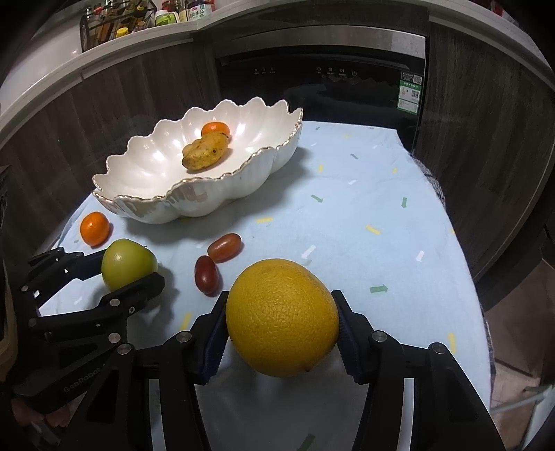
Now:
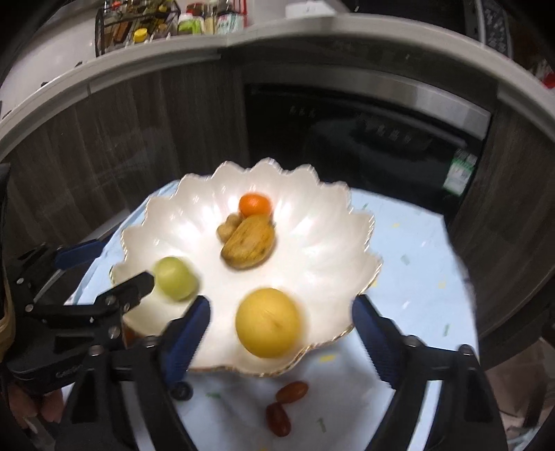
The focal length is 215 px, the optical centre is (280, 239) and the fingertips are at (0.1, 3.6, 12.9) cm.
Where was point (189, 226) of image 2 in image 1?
[159, 153]
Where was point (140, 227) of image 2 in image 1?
[120, 155]
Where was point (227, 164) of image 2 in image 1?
[193, 107]
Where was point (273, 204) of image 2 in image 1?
[230, 126]
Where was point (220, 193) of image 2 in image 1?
[187, 127]
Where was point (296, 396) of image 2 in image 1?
[228, 250]
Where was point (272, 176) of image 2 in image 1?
[229, 109]
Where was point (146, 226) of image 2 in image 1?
[125, 155]
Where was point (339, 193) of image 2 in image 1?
[280, 106]
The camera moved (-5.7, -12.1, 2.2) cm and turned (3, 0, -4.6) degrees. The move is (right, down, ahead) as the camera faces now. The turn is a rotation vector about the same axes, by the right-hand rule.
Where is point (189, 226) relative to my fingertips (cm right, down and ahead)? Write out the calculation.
Match in image 1: (159, 153)
Lens distortion: too large to triangulate
Depth ≈ 28.3 cm
Right of the camera ≈ -12.8 cm
Down from the camera ≈ -1.8 cm
From the fingertips = (right, down, depth) − fingertips = (-12.8, -1.8, 28.3) − (0.1, 3.6, 12.9) = (-12.9, -5.4, 15.4) cm
Would closing now pinch that exact spot? no
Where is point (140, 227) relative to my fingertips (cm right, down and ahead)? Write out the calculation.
Match in image 1: (120, 155)
Lens distortion: too large to triangulate
Depth ≈ 23.0 cm
Right of the camera ≈ -17.7 cm
Down from the camera ≈ -1.5 cm
From the fingertips = (right, down, depth) − fingertips = (-17.7, -1.5, 23.0) − (0.1, 3.6, 12.9) = (-17.8, -5.1, 10.1) cm
Would closing now pinch that exact spot? no
